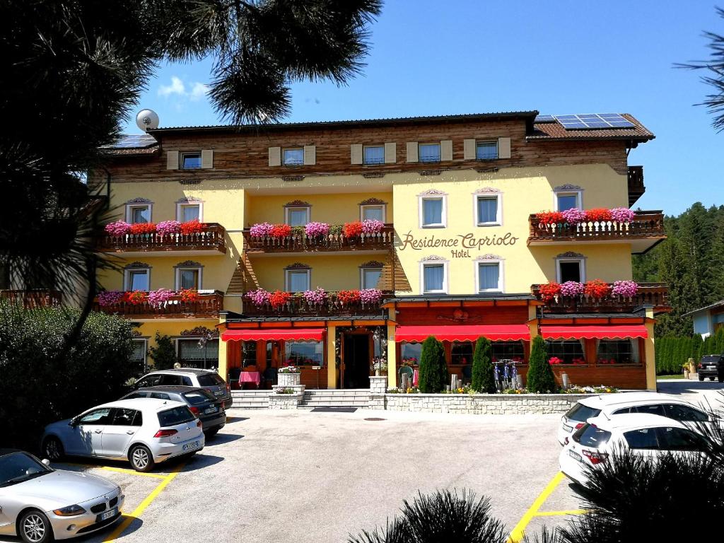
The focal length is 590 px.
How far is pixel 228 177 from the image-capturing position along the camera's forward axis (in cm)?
3394

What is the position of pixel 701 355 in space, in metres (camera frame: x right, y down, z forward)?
(26.37, 6.57, 45.88)

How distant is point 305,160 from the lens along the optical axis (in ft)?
110

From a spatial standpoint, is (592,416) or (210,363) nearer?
(592,416)

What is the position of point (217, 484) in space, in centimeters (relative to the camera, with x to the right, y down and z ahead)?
(-313, 461, 1277)

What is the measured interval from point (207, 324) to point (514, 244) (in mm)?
17344

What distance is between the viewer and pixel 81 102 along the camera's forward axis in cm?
304

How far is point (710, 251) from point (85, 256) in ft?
274

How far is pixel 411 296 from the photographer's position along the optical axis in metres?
31.8

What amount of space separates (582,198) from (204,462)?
24629 millimetres

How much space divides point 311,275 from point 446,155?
10.2 metres

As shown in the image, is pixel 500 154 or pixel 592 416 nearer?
pixel 592 416

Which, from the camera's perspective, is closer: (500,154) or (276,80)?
(276,80)

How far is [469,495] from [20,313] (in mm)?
9362

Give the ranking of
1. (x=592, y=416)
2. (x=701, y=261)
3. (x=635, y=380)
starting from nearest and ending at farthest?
(x=592, y=416)
(x=635, y=380)
(x=701, y=261)

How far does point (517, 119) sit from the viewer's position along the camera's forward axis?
32344mm

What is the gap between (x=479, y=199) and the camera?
32531 mm

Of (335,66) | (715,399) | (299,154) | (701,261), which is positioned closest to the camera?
(715,399)

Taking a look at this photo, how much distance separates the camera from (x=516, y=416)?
73.7ft

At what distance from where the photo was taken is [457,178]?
1283 inches

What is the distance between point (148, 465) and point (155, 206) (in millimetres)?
22994

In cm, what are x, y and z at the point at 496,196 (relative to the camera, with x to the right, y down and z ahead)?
(738, -413, 3231)

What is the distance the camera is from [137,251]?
3278 centimetres
